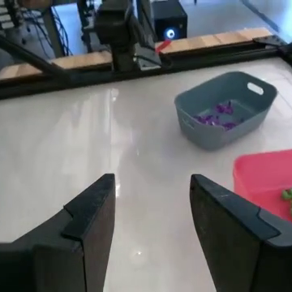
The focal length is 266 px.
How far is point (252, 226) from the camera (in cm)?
6.6
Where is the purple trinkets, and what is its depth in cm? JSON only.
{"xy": [224, 109], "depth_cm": 47.7}
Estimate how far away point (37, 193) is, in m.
0.406
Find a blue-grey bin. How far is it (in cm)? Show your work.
Position in the image: (196, 133)
Opposite edges: (181, 129), (273, 85)
Size in pixels = sqrt((273 - 181)^2 + (129 - 85)^2) = 102 px
Physical size: about 17.2 cm
Depth = focal length * physical size / size in pixels = 266 * 17.2 / 102 = 44.9 cm
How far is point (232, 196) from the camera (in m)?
0.085
